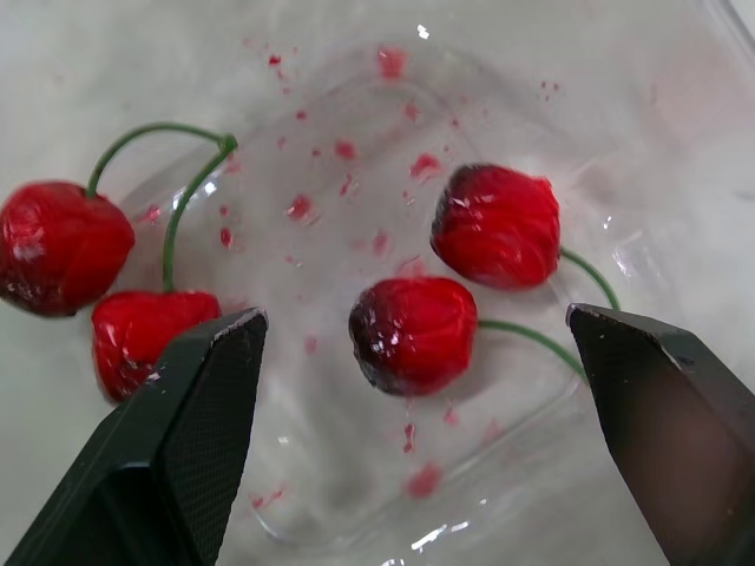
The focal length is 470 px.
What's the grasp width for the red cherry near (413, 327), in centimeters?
2.9 cm

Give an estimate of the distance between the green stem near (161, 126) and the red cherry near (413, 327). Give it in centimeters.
8.8 cm

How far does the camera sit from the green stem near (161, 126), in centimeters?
12.5 cm

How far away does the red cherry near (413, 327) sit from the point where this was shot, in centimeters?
10.3 cm

